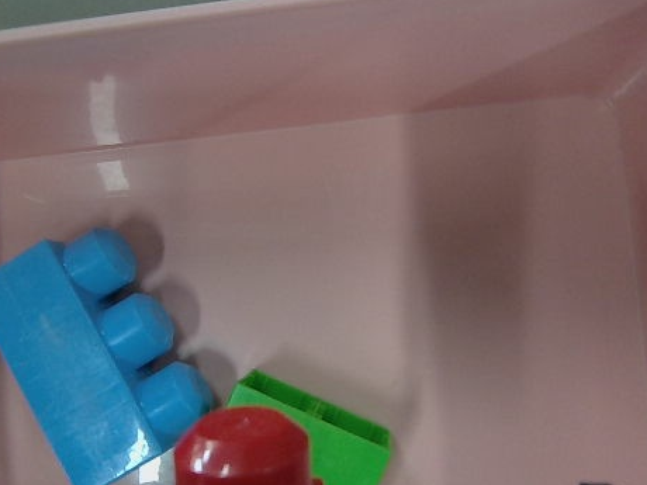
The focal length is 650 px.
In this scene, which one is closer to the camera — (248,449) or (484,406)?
(248,449)

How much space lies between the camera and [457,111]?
0.28m

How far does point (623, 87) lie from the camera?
0.855ft

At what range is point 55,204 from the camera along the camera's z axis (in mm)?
291

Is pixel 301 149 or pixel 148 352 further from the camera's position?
pixel 301 149

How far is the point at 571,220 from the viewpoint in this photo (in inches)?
10.68

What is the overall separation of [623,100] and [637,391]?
11.8 centimetres

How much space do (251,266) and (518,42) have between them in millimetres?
137

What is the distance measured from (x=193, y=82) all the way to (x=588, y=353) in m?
0.19

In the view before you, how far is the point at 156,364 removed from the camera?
10.94 inches

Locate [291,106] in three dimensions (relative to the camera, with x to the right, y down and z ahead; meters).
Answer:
(-0.012, -0.053, 0.258)

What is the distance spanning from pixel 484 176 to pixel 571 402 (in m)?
0.10

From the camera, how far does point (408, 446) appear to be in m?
0.27

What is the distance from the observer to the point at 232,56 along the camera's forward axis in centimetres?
20.9

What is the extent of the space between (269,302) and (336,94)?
0.09 m

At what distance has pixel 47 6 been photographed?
0.30 meters

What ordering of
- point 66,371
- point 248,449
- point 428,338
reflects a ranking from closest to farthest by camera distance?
point 248,449, point 66,371, point 428,338

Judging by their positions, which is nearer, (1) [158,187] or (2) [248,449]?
(2) [248,449]

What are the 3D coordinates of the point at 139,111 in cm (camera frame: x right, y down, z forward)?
(-7.0, -5.0, 25.0)

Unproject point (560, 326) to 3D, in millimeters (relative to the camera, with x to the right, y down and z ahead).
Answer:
(98, 35, 268)

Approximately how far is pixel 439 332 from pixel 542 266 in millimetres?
50

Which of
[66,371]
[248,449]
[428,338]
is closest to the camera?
[248,449]

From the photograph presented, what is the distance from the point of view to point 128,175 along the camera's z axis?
289mm
